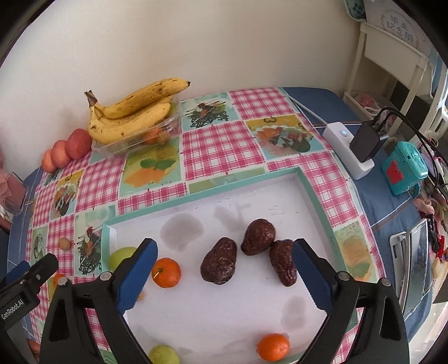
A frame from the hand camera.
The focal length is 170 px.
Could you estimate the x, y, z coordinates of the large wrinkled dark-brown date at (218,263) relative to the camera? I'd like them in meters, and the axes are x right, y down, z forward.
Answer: [-0.005, 0.073, 0.166]
